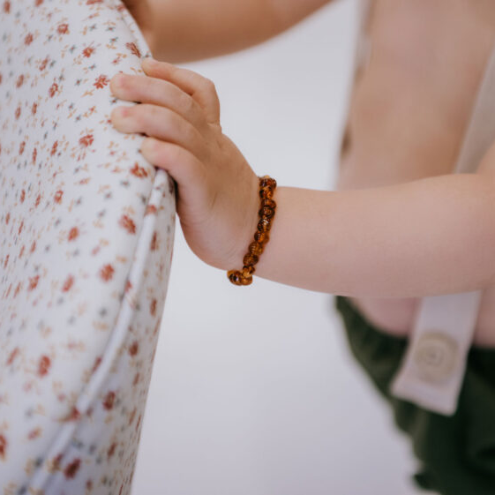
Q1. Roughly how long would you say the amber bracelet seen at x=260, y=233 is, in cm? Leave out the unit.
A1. 4.5

